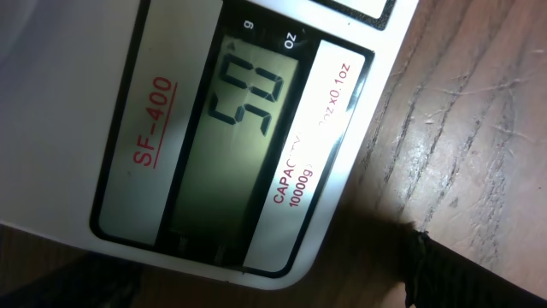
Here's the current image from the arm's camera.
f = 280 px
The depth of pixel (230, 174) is 7 cm.
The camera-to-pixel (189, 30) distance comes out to 7 cm.
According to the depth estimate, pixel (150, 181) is 7 cm from the camera.
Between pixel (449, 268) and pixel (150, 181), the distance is 8 cm.
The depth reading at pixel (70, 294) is 7 cm.
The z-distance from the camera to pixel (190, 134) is 7 cm.
